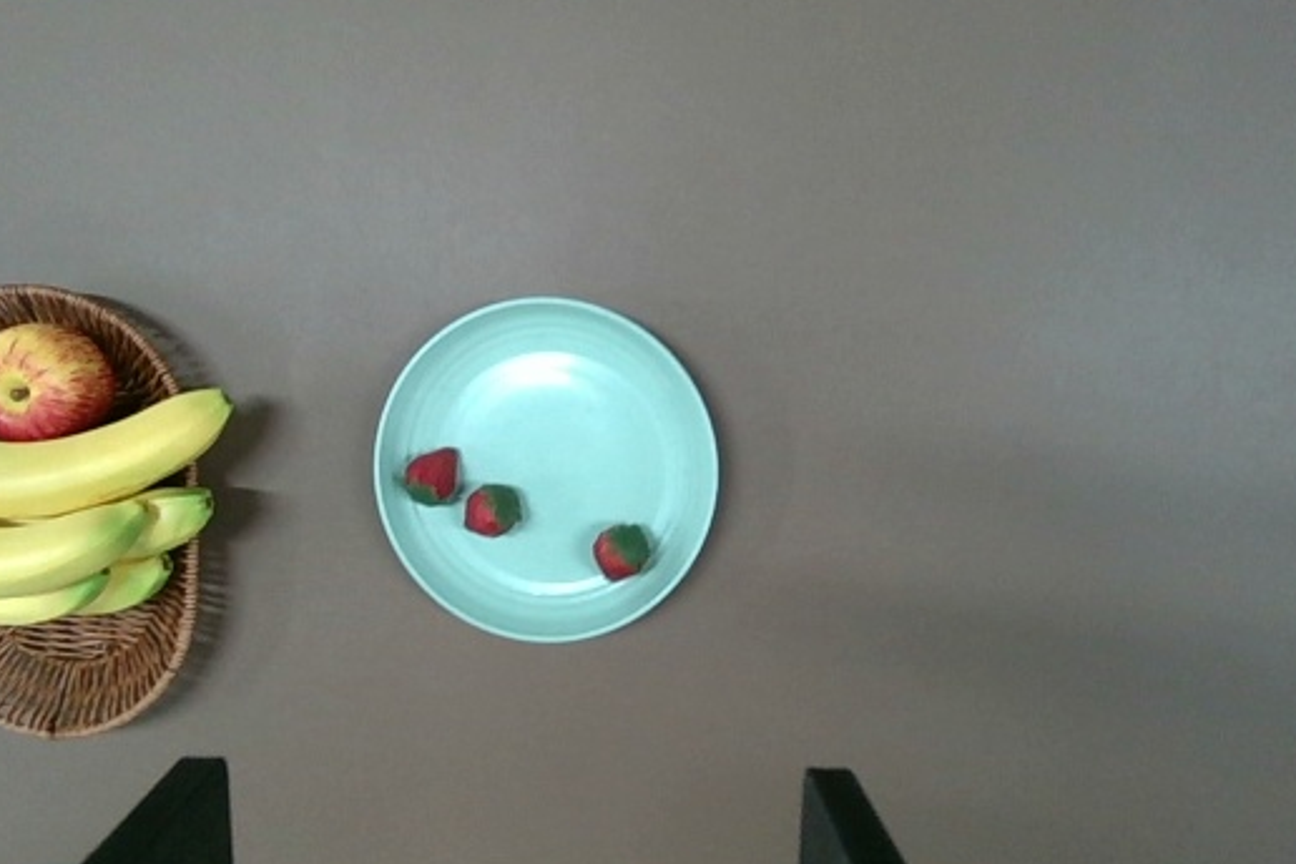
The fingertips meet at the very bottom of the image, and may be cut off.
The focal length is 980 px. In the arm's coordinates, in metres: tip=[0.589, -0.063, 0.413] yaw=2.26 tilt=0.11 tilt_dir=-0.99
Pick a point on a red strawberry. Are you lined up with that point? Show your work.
Red strawberry: at (624, 551)
Where the gripper would land: (639, 506)
Offset right in the picture: about -0.008 m
Offset up in the picture: about -0.022 m
Picture right, in the arm's axes = (cos(yaw), sin(yaw)) = (cos(2.26), sin(2.26)) = (-0.636, 0.772)
Picture up, in the arm's axes = (-sin(yaw), cos(yaw)) = (-0.772, -0.636)
Move = offset right * picture right + offset up * picture up = -0.008 * (-0.636, 0.772) + (-0.022) * (-0.772, -0.636) = (0.022, 0.008) m
New position = tip + move = (0.589, -0.063) + (0.022, 0.008) = (0.611, -0.055) m
Length of the move = sqrt(0.022^2 + 0.008^2) = 0.023 m
Lined up (within 0.02 m)? 0.023 >= 0.02, so no
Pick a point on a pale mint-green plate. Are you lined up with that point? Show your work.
Pale mint-green plate: at (561, 405)
Where the gripper would land: (639, 506)
Offset right in the picture: about -0.045 m
Offset up in the picture: about 0.060 m
Picture right, in the arm's axes = (cos(yaw), sin(yaw)) = (cos(2.26), sin(2.26)) = (-0.636, 0.772)
Picture up, in the arm's axes = (-sin(yaw), cos(yaw)) = (-0.772, -0.636)
Move = offset right * picture right + offset up * picture up = -0.045 * (-0.636, 0.772) + 0.060 * (-0.772, -0.636) = (-0.018, -0.073) m
New position = tip + move = (0.589, -0.063) + (-0.018, -0.073) = (0.571, -0.136) m
Length of the move = sqrt((-0.018)^2 + (-0.073)^2) = 0.075 m
Lined up (within 0.02 m)? 0.075 >= 0.02, so no
